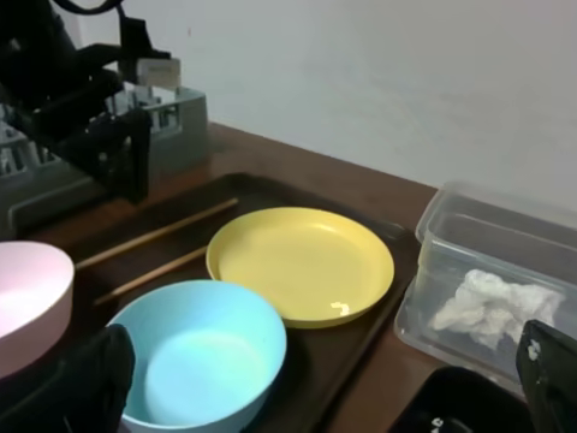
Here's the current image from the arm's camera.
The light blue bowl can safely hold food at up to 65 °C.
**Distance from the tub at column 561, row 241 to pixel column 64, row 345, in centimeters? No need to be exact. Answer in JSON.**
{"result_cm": 42}

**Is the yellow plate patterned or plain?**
Plain, with no pattern

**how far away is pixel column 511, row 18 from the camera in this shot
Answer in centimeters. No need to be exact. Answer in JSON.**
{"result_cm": 46}

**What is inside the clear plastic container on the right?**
Something white and crumpled

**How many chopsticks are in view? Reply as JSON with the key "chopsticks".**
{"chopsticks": 2}

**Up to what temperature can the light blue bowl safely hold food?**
The light blue bowl can safely hold food at up to 65 °C.

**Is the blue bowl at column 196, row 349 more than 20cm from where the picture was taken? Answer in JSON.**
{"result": true}

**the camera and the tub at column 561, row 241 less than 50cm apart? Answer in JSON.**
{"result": true}

